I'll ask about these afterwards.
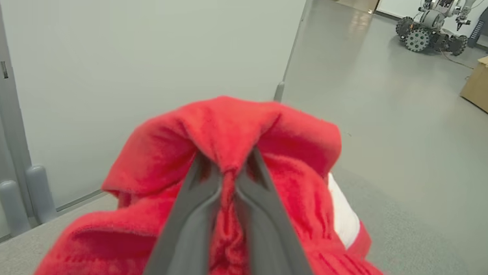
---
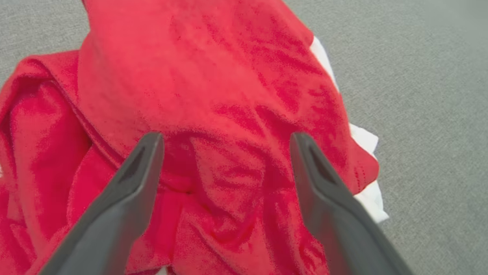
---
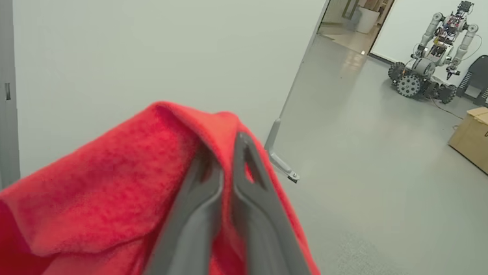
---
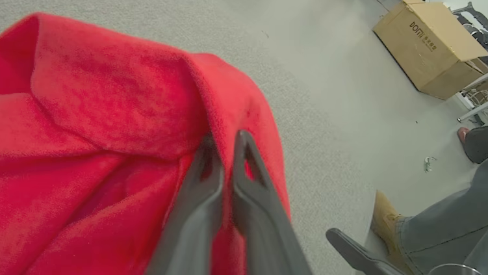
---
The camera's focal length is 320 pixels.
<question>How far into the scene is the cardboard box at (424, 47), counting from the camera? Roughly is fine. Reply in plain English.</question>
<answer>The cardboard box at (424, 47) lies at roughly 213 cm from the camera.</answer>
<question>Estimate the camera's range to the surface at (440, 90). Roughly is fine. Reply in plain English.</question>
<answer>Along the camera's viewing axis, the surface at (440, 90) is 225 cm out.</answer>
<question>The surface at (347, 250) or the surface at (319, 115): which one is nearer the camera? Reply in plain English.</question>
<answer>Looking at the surface at (347, 250) and the surface at (319, 115), what sits nearer the lens is the surface at (347, 250).</answer>
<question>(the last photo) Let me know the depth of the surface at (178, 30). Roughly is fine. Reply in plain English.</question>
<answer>The depth at the surface at (178, 30) is 37 cm.</answer>
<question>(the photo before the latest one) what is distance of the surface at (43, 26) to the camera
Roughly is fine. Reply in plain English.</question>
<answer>Measured from the camera, the surface at (43, 26) is 51 cm away.</answer>
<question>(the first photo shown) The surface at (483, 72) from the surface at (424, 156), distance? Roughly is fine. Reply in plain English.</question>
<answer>distance from the surface at (483, 72) to the surface at (424, 156) is roughly 106 cm</answer>
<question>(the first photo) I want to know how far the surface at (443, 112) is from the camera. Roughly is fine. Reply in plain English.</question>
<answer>The surface at (443, 112) lies at roughly 224 cm from the camera.</answer>
